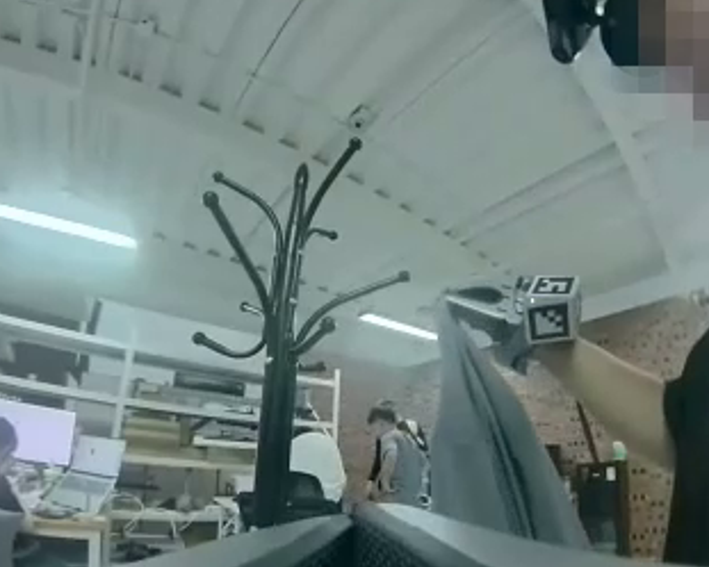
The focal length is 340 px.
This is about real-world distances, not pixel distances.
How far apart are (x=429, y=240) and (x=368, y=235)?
50.6 cm

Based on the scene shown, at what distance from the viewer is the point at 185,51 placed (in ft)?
4.887

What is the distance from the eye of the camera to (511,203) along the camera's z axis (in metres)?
2.456

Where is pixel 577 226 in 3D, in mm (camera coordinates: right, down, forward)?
(1835, -523, 2576)

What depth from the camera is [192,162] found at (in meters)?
2.156

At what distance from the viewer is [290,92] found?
1753mm

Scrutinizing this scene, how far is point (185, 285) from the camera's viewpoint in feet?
11.092

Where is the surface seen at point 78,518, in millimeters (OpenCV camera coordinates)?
(-1333, 1059, 1115)

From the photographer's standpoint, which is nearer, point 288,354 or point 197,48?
point 288,354

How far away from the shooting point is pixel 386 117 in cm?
189.5

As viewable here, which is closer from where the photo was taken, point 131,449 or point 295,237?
point 295,237

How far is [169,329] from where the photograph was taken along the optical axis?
14.343ft

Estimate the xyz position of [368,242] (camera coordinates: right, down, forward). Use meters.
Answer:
(0.117, -0.356, 2.961)

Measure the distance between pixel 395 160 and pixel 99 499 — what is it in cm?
264.1

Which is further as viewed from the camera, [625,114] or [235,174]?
[235,174]

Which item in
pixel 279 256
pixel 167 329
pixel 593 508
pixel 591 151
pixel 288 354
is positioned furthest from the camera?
pixel 167 329

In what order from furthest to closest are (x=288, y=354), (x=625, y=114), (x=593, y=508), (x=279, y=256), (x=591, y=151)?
(x=593, y=508)
(x=591, y=151)
(x=625, y=114)
(x=279, y=256)
(x=288, y=354)

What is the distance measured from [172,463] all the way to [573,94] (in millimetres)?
3530

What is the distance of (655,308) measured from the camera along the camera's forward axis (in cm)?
270.6

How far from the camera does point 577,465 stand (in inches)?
100.53

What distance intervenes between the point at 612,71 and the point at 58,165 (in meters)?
3.352

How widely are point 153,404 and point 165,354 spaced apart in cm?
43.2

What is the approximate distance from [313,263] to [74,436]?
95.17 inches
